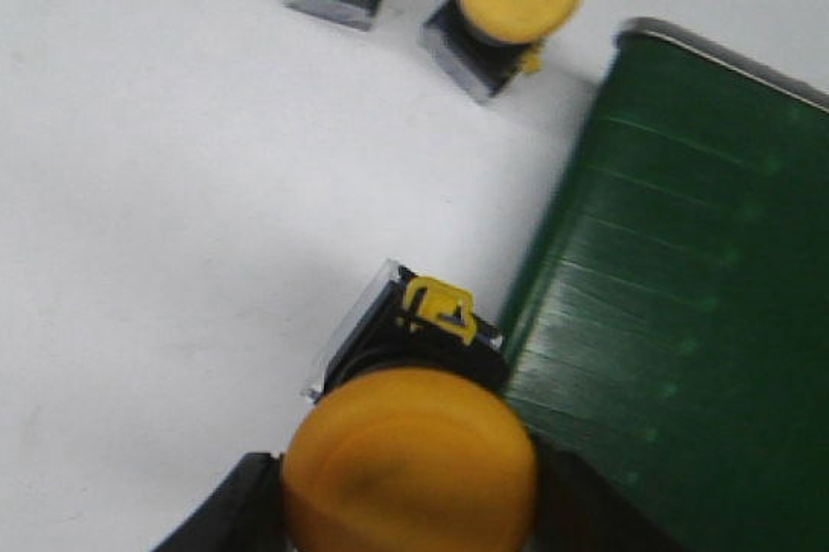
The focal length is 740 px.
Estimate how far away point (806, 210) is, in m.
0.229
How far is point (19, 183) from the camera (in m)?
0.284
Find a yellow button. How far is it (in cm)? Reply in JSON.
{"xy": [408, 470], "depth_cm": 11.2}
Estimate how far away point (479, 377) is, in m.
0.149
